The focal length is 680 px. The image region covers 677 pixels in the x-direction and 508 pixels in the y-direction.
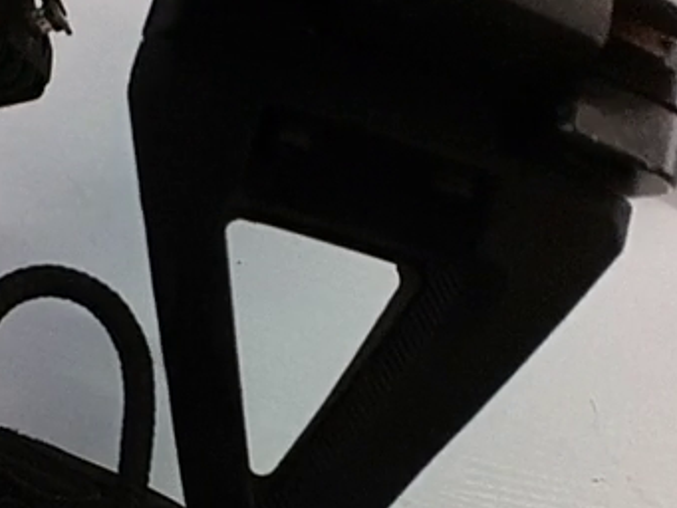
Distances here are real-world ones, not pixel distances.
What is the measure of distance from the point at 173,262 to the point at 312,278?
0.680ft

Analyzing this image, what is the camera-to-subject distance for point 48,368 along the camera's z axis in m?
0.224

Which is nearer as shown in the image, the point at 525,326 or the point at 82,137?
the point at 525,326

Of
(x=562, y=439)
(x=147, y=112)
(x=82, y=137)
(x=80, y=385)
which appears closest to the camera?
(x=147, y=112)

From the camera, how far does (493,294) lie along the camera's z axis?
83 mm

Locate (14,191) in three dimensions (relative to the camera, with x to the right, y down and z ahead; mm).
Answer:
(-147, -31, 284)

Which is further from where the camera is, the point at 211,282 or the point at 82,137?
the point at 82,137

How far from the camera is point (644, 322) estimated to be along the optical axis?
1.038ft

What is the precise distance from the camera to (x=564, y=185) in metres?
0.077

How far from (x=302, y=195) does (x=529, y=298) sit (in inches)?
1.21

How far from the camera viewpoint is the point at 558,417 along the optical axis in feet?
0.860

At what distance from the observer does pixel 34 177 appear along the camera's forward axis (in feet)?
0.962

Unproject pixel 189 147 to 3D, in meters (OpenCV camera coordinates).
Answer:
(-0.016, -0.012, 0.073)

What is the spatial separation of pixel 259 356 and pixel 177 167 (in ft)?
0.601

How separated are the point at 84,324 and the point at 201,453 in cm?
17.4

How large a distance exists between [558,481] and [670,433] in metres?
0.070

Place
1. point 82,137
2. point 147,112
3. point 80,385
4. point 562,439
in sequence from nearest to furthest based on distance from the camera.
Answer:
point 147,112 → point 80,385 → point 562,439 → point 82,137

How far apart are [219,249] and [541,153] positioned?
0.129 ft

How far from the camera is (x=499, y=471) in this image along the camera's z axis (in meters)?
0.238

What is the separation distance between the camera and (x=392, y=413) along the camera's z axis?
92 mm

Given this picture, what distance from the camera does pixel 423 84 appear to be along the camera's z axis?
0.243 ft

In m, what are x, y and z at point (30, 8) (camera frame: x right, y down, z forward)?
(-0.049, -0.041, 0.097)
